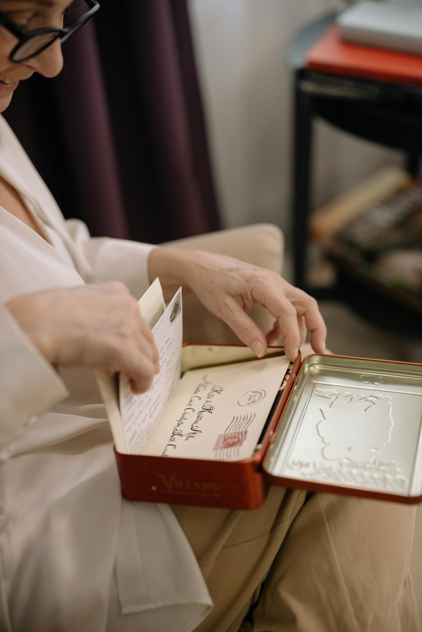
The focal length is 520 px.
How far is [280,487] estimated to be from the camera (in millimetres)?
616

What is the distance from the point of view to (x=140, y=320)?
53cm

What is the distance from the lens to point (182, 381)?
0.72 meters

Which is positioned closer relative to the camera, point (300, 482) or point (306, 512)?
point (300, 482)

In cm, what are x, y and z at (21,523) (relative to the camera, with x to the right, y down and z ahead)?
(-22, 24, 60)

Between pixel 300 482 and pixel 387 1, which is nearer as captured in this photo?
pixel 300 482

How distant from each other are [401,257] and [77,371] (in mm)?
1167

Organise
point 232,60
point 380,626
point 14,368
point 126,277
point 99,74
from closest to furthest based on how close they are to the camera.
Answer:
point 14,368, point 380,626, point 126,277, point 99,74, point 232,60

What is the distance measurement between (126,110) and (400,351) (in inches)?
41.9

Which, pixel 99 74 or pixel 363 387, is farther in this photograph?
pixel 99 74

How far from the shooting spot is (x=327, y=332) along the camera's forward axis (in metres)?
1.74

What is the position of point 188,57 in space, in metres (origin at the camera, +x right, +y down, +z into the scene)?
(-0.06, -0.68, 1.36)

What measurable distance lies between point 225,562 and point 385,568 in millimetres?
182

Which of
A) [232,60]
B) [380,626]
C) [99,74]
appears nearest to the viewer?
[380,626]

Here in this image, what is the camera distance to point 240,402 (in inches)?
25.0

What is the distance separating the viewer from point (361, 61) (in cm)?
113

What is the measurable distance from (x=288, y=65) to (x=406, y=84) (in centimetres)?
61

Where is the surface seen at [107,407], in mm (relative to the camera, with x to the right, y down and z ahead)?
(-103, 92, 517)

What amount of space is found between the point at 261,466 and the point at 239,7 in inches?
59.4

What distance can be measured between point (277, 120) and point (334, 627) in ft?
5.42

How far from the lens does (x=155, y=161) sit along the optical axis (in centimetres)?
138

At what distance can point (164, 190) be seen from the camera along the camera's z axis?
1423mm

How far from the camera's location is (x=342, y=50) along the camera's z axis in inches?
47.1
